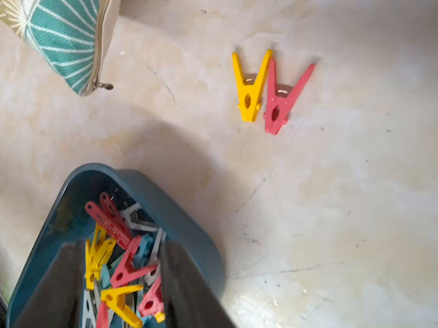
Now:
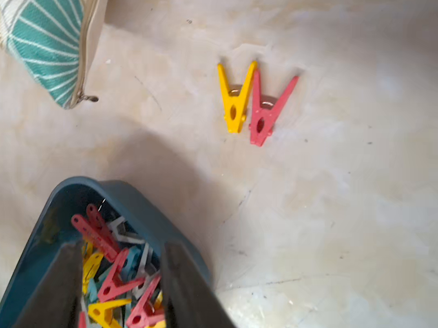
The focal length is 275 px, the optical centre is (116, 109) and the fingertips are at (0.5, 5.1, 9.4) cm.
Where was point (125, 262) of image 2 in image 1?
[137, 249]
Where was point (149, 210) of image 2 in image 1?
[162, 199]
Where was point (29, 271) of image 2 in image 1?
[43, 258]
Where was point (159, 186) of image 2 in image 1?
[172, 175]
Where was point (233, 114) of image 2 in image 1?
[248, 103]
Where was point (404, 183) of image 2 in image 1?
[424, 171]
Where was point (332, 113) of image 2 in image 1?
[349, 101]
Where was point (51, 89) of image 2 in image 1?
[67, 76]
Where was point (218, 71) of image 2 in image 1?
[233, 60]
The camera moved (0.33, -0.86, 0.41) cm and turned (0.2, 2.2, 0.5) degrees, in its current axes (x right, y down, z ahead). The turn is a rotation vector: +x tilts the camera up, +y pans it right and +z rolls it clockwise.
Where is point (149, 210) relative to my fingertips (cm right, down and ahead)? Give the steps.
Match in image 1: (162, 199)
Lens distortion: small
With the camera's turn undone = (162, 199) rotated by (-0.2, -2.2, -0.5) degrees = (152, 199)
Disparity in y = 199 - 210 = -11 px
Pixels from centre = 199 - 109 = 90 px
Depth = (focal length × move down - pixels from centre × move ahead) / disparity = (275 × (-0.86) - 90 × 0.41) / (-11) = (-236.5 - 36.9) / (-11) = -273.4 / (-11) = 24.9 cm
Right of the camera ≈ 2.9 cm
Down from the camera ≈ 8.5 cm
Offset = (right, down, depth) - fingertips = (2.9, 8.5, 24.9) - (0.5, 5.1, 9.4) = (2.4, 3.4, 15.5) cm
Between the fingers? no
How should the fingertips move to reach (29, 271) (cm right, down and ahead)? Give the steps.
Match in image 1: (43, 258)
Lens distortion: small
With the camera's turn undone = (43, 258) rotated by (-0.2, -2.2, -0.5) degrees = (33, 262)
Disparity in y = 262 - 271 = -9 px, too small to triangulate
Depth ≈ 28.9 cm
Right of the camera ≈ -9.2 cm
Down from the camera ≈ 16.0 cm
Offset = (right, down, depth) - fingertips = (-9.2, 16.0, 28.9) - (0.5, 5.1, 9.4) = (-9.7, 10.9, 19.5) cm
Between the fingers? no
